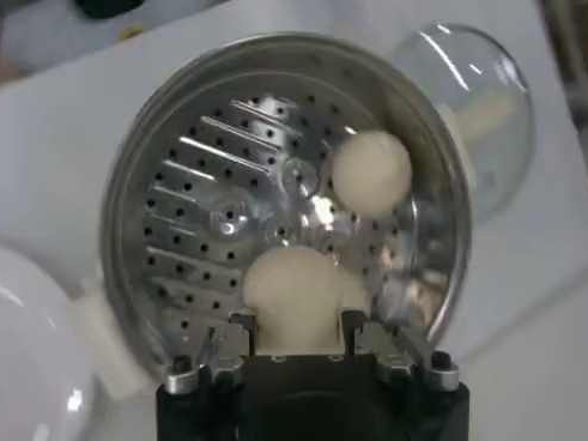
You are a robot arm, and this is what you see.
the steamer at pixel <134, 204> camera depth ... 32cm
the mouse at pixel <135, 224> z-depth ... Not in view
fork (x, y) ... No fork in this image
